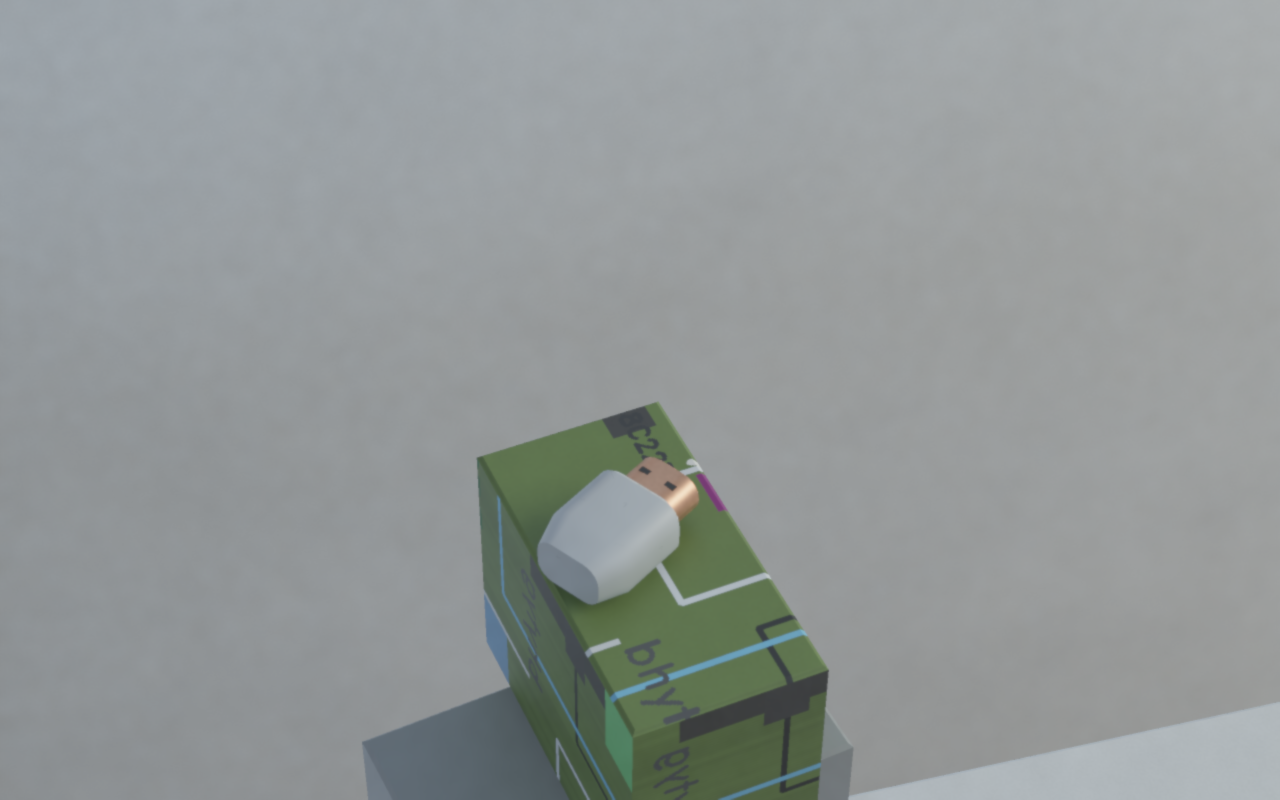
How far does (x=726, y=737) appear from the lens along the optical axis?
0.429m

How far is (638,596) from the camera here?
0.438 m

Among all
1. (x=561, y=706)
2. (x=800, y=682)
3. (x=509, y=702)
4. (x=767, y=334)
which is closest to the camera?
(x=800, y=682)

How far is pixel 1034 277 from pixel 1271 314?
0.102m

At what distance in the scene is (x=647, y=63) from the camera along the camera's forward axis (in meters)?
0.793

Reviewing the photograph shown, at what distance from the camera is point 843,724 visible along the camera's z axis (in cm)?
104.7

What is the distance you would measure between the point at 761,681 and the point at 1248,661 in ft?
2.317

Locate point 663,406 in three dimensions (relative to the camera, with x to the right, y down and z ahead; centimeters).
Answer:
(0.8, 0.2, 89.6)

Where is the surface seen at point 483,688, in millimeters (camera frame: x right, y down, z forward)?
(-57, 105, 973)

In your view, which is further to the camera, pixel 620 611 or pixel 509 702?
pixel 509 702

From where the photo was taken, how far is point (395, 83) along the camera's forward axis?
77.3 cm

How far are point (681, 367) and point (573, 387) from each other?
1.45 inches

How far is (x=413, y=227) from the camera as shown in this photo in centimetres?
81.3

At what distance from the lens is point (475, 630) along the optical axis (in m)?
0.949

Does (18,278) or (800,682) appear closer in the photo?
(800,682)

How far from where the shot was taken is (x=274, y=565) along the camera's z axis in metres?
0.899

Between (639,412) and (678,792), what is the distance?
7.1cm
